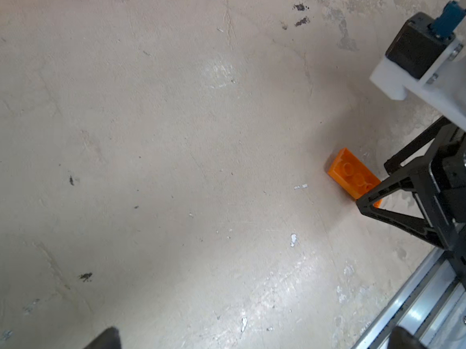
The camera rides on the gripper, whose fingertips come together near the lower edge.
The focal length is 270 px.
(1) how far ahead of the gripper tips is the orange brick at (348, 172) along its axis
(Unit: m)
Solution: 0.196 m.
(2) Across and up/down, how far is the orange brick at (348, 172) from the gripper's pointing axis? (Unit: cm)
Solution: 10.2 cm to the right, 3.1 cm down.
